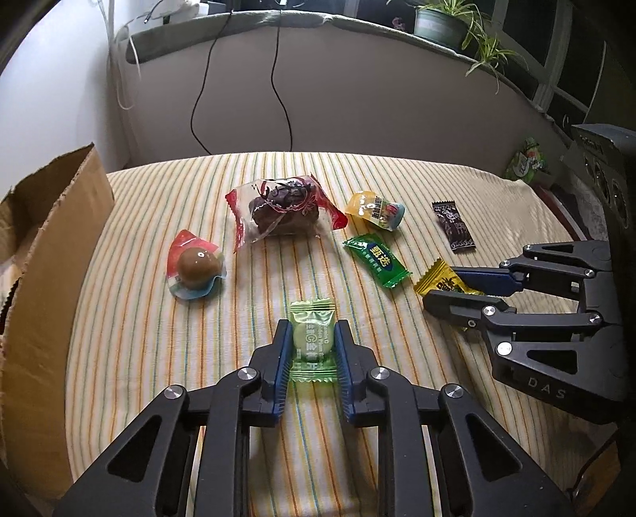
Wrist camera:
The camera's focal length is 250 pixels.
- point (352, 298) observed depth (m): 0.14
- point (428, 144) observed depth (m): 0.56
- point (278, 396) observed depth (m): 0.07
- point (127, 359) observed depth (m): 0.10
